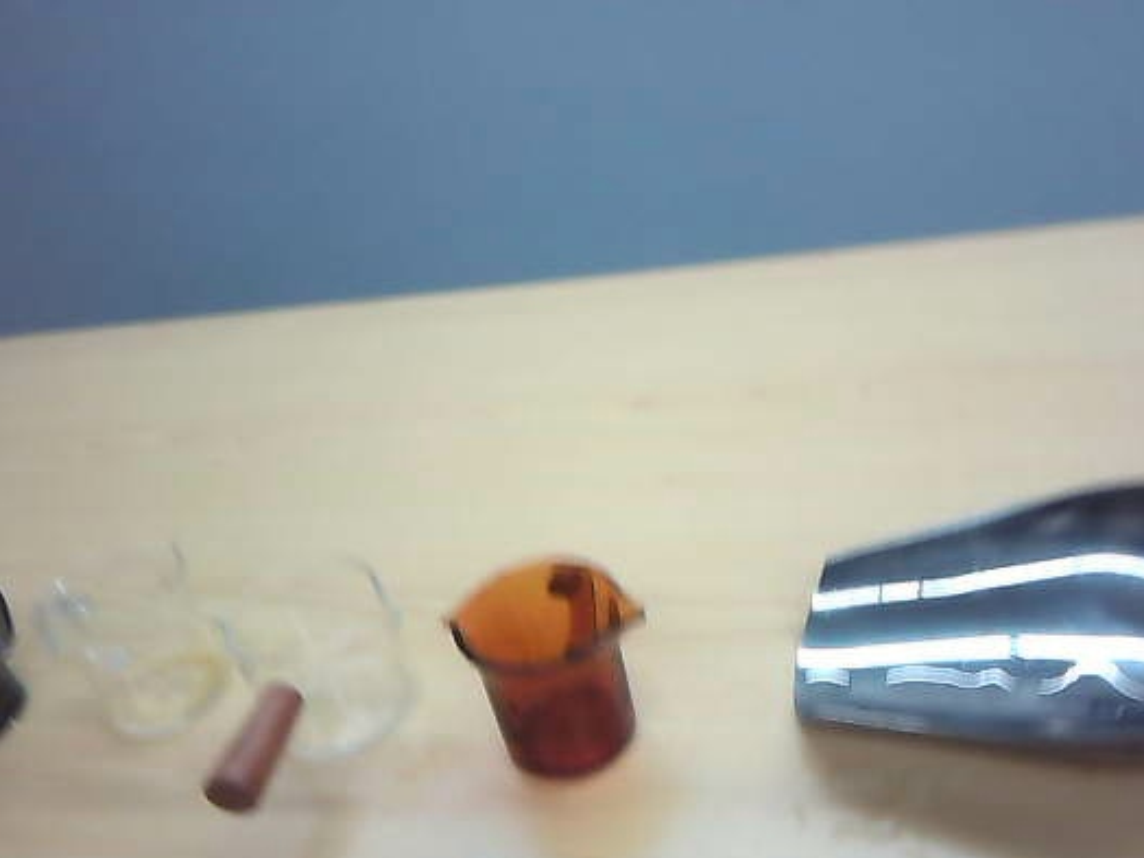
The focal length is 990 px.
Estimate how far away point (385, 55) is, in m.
0.664
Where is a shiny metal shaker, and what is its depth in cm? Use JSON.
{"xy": [1049, 625], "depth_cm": 35.2}
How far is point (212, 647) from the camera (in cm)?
45.7
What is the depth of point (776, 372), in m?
0.572
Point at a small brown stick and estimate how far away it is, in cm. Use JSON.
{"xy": [254, 745], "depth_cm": 33.5}
